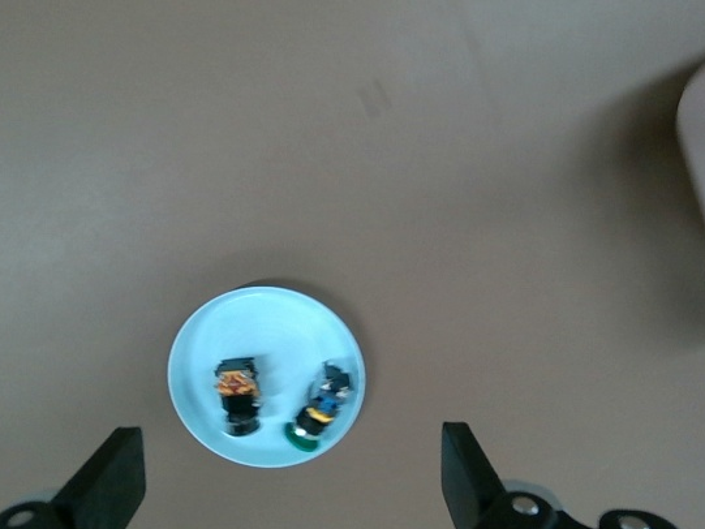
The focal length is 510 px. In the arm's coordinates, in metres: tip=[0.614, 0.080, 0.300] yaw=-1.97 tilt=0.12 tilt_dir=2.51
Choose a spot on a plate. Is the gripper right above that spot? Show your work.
Plate: at (201, 352)
Spot straight below the gripper: (325, 245)
Offset right in the picture: about -0.121 m
Offset up in the picture: about -0.104 m
Picture right, in the arm's axes = (cos(yaw), sin(yaw)) = (cos(-1.97), sin(-1.97)) = (-0.389, -0.921)
Picture up, in the arm's axes = (-sin(yaw), cos(yaw)) = (0.921, -0.389)
Move = offset right * picture right + offset up * picture up = -0.121 * (-0.389, -0.921) + (-0.104) * (0.921, -0.389) = (-0.049, 0.152) m
New position = tip + move = (0.614, 0.080) + (-0.049, 0.152) = (0.565, 0.232) m
Distance to move = sqrt((-0.049)^2 + 0.152^2) = 0.160 m
Lined up (within 0.02 m)? 0.160 >= 0.02, so no
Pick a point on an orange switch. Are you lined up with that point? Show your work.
Orange switch: at (240, 392)
Spot straight below the gripper: (325, 245)
Offset right in the picture: about -0.080 m
Offset up in the picture: about -0.132 m
Picture right, in the arm's axes = (cos(yaw), sin(yaw)) = (cos(-1.97), sin(-1.97)) = (-0.389, -0.921)
Picture up, in the arm's axes = (-sin(yaw), cos(yaw)) = (0.921, -0.389)
Move = offset right * picture right + offset up * picture up = -0.080 * (-0.389, -0.921) + (-0.132) * (0.921, -0.389) = (-0.090, 0.125) m
New position = tip + move = (0.614, 0.080) + (-0.090, 0.125) = (0.524, 0.205) m
Distance to move = sqrt((-0.090)^2 + 0.125^2) = 0.154 m
Lined up (within 0.02 m)? 0.154 >= 0.02, so no
